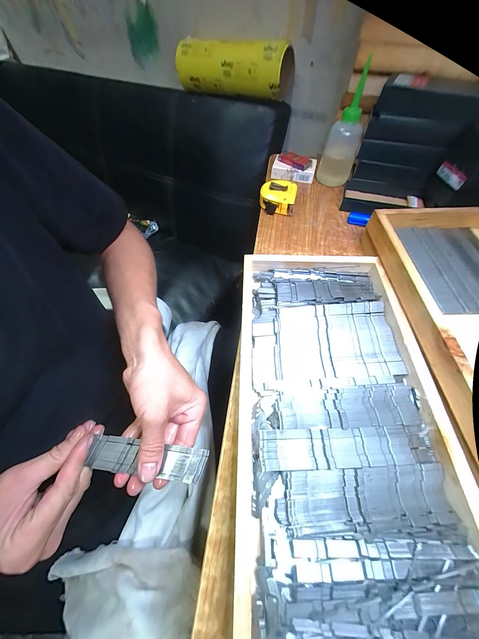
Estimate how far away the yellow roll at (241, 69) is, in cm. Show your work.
Endpoints: (175, 68), (294, 70)
Real size ≈ 31.6 cm
Size in pixels = √((294 − 175)² + (70 − 68)²) = 119 px
Focal length ≈ 210 px
Distance from the camera = focal length × real size ÷ size in pixels = 210 × 31.6 ÷ 119 = 55.8 cm
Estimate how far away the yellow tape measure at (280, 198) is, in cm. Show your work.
Endpoints: (259, 197), (296, 197)
Real size ≈ 6.9 cm
Size in pixels = 296 − 259 = 37 px
Distance from the camera = focal length × real size ÷ size in pixels = 210 × 6.9 ÷ 37 = 39.2 cm
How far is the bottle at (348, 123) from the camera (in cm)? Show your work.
Endpoints: (371, 55), (327, 186)
Real size ≈ 25.4 cm
Size in pixels = √((371 − 327)² + (186 − 55)²) = 138 px
Distance from the camera = focal length × real size ÷ size in pixels = 210 × 25.4 ÷ 138 = 38.7 cm
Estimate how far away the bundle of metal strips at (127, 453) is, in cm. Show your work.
Endpoints: (88, 451), (205, 468)
Real size ≈ 12.3 cm
Size in pixels = √((205 − 88)² + (468 − 451)²) = 118 px
Distance from the camera = focal length × real size ÷ size in pixels = 210 × 12.3 ÷ 118 = 21.9 cm
